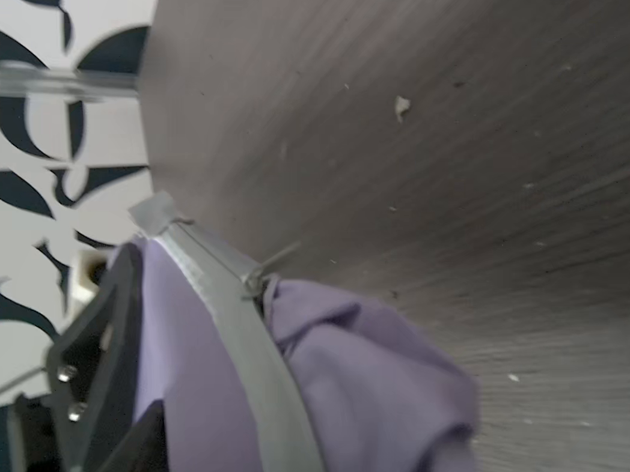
**Q: distance between the point at x=442, y=422 and the point at x=518, y=242 in metres? Round it.**
0.09 m

**Looking at this photo, what's the depth of the point at x=518, y=242 in metres? Round it.**
0.15 m

**Guess how far the point at x=627, y=144 is from the lens. I need it in metres. Round it.**
0.12 m

**Give me the range from the camera to the point at x=449, y=240. I need it in metres. Round it.**
0.17 m

**In three-dimensional space, how far apart are the point at x=449, y=240 and the point at x=426, y=20 in metres? Round it.**
0.09 m

**The point at x=426, y=20 — depth in metres? Round it.**
0.17 m

**Does the point at x=608, y=193 appear closer to the camera than the point at x=497, y=64 in this picture?**
yes

